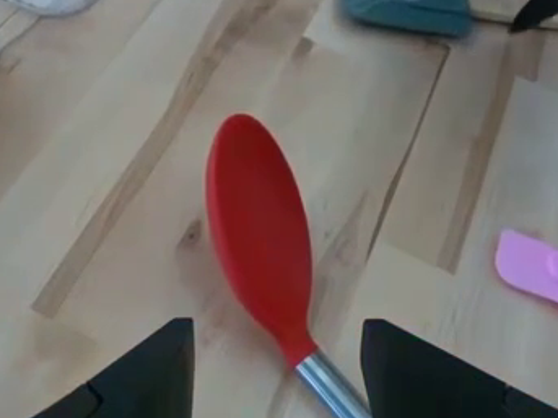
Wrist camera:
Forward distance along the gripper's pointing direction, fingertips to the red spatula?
About 4.8 in.
